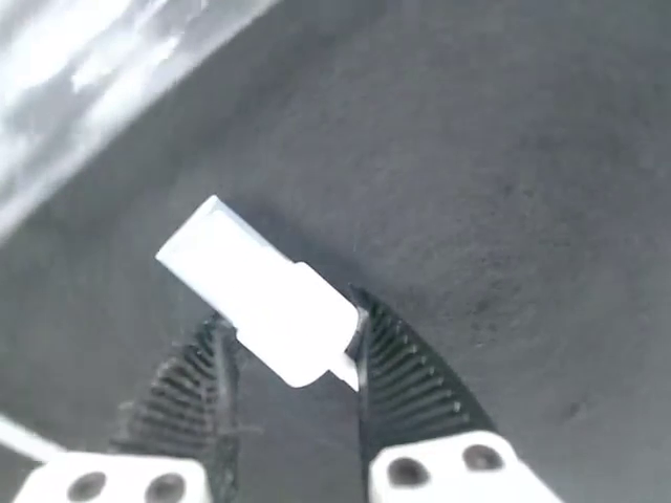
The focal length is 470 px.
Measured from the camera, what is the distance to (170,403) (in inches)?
3.65

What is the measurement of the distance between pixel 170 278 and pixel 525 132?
0.093 meters

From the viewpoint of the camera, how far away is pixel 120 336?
0.408ft

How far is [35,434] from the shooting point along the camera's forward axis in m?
0.135

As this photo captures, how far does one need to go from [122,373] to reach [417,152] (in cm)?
9.7

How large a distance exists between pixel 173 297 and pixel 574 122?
0.106 metres

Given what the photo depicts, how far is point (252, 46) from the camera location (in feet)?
0.319

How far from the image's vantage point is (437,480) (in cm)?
7.3

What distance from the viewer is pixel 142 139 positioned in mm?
103

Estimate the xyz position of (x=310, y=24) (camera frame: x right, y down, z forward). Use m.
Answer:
(-0.004, -0.045, 0.097)

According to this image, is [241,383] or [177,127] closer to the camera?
[177,127]

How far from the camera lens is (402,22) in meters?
0.099

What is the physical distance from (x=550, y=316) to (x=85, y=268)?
0.409 feet

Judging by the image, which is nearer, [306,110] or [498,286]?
[306,110]

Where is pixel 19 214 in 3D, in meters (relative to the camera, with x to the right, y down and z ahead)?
(-0.069, -0.007, 0.107)

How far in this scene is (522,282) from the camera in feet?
0.427

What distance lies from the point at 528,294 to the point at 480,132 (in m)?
0.049

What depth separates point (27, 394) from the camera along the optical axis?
0.129 metres

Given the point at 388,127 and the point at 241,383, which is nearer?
the point at 388,127

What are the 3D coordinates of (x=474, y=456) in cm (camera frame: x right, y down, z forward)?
(2.4, 3.5, 7.9)

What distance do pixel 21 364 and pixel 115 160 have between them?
0.063 metres
